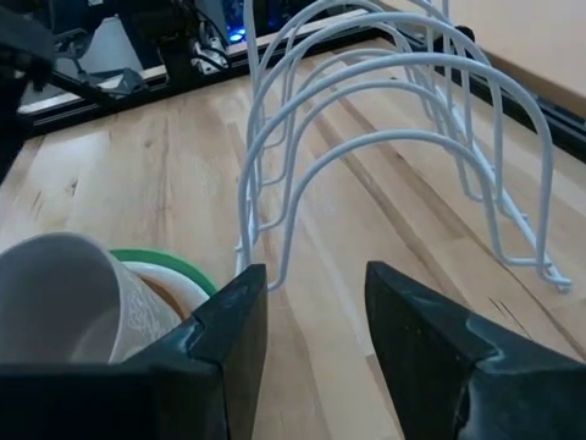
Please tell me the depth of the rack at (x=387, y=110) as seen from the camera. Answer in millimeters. 517 mm
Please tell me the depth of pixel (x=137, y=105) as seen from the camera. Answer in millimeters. 685 mm
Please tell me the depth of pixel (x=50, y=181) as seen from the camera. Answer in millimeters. 540 mm
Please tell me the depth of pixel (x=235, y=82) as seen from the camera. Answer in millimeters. 684 mm
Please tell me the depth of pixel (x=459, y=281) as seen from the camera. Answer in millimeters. 305 mm
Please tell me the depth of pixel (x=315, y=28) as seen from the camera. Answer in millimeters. 795 mm
